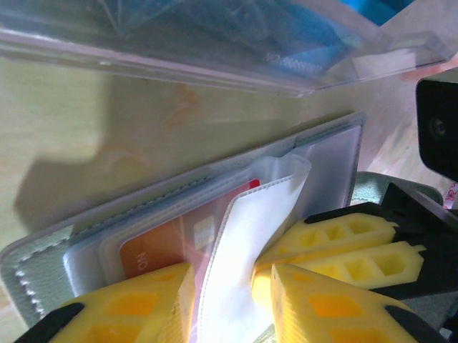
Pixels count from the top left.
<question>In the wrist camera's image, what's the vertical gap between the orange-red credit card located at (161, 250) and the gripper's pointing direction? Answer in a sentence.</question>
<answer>Go 1.0 cm up.</answer>
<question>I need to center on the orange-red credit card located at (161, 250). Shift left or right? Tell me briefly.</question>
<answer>Left for the orange-red credit card located at (161, 250).</answer>
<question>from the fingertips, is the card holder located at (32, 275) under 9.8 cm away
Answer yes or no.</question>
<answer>yes</answer>
